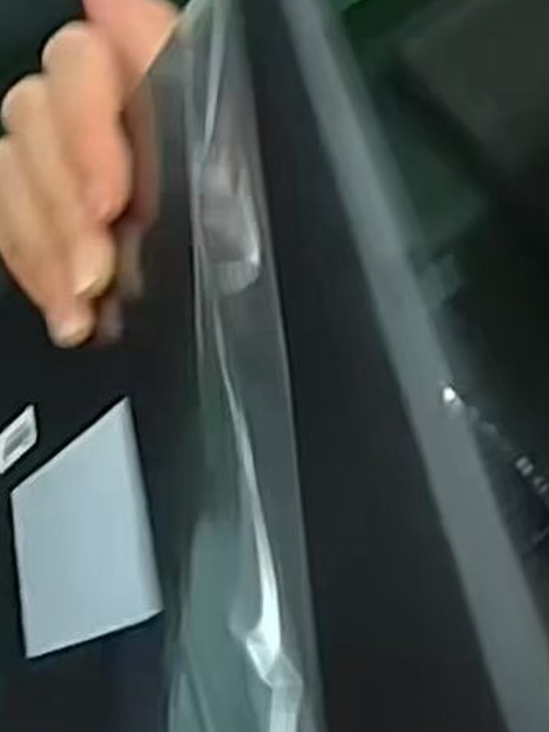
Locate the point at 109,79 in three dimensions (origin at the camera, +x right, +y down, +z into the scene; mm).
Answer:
(-39, -67, 231)

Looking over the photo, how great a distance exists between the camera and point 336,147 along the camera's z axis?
0.540 ft

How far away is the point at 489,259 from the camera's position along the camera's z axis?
73.5cm

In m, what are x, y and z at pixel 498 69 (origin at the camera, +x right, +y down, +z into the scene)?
(0.161, -0.212, 0.703)

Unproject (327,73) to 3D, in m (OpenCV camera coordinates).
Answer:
(0.009, -0.050, 0.169)

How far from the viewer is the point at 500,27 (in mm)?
697

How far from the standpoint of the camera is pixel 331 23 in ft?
0.570

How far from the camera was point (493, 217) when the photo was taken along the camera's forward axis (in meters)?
0.728

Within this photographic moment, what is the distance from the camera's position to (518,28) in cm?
69.7

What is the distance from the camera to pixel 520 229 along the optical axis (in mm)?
730

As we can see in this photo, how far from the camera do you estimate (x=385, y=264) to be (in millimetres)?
157

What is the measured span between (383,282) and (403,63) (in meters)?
0.582

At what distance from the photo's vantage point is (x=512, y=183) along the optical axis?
72.1cm
